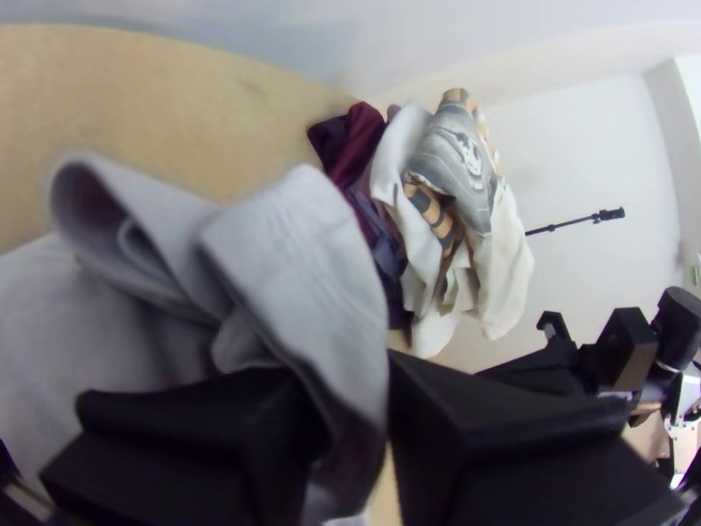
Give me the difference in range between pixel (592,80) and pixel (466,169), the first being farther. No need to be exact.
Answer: 82 centimetres
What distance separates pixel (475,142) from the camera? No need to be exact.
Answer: 33 centimetres
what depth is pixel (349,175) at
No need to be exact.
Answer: 35 centimetres
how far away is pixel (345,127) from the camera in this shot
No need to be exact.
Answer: 36 centimetres
